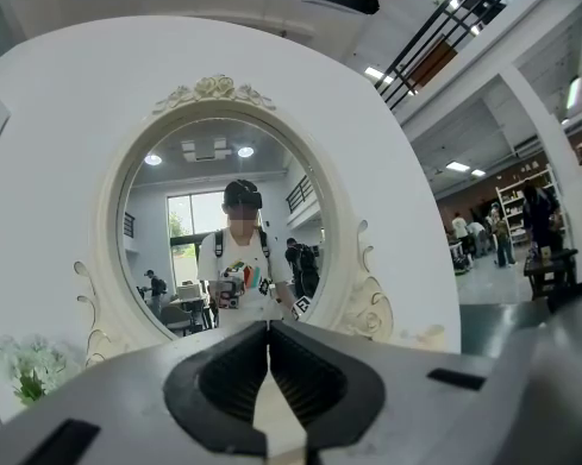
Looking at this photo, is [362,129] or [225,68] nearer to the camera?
[225,68]

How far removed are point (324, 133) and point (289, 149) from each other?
126mm

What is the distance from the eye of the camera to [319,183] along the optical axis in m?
0.429

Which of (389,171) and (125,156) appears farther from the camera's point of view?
(389,171)

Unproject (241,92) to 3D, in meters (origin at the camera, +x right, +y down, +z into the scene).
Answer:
(-0.117, -0.357, 0.370)

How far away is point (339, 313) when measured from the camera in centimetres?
34.4

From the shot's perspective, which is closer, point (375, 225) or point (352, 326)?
point (352, 326)

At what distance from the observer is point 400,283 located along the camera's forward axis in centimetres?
45.9

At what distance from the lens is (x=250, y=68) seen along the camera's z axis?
44.5 centimetres

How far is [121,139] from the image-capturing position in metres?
0.255

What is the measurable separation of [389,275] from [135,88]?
84.4 cm

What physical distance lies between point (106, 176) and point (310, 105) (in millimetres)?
573

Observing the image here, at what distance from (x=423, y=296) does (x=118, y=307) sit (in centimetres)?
77.5

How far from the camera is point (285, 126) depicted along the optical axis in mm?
411

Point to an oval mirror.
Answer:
[221,224]

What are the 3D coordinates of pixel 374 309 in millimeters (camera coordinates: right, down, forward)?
(195, 177, 385)

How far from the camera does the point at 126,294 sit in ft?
0.720

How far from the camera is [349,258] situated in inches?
14.97
